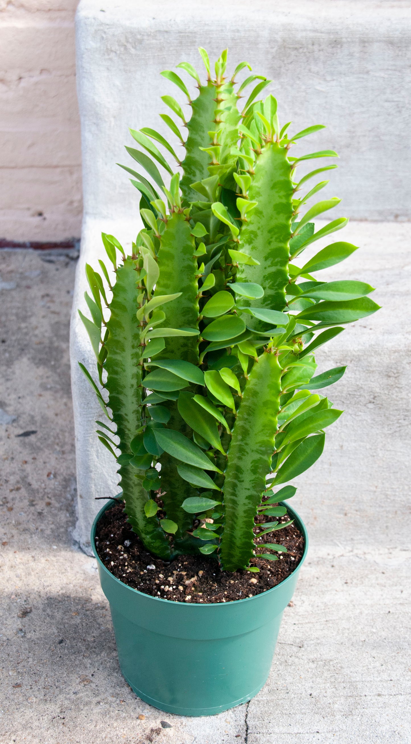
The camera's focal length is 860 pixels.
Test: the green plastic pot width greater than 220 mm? No.
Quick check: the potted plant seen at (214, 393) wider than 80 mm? Yes.
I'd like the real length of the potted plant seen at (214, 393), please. It's 463 mm long.
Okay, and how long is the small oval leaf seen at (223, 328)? I make the small oval leaf seen at (223, 328) about 29 mm.
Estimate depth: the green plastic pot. The depth is 631 mm.
